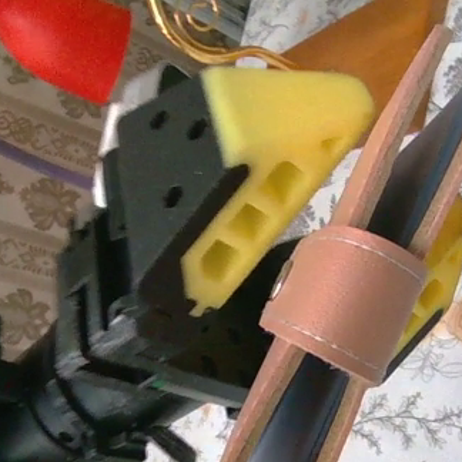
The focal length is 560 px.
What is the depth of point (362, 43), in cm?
43.9
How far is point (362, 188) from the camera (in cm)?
10.3
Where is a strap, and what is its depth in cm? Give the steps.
Location: (321, 310)
Edges: (317, 356), (376, 237)
Apparent size = sqrt((376 - 317)^2 + (356 - 237)^2) = 133 px
Actual size: about 2.2 cm
Distance = focal length * actual size / apparent size = 560 * 2.2 / 133 = 9.3 cm
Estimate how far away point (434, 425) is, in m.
0.32
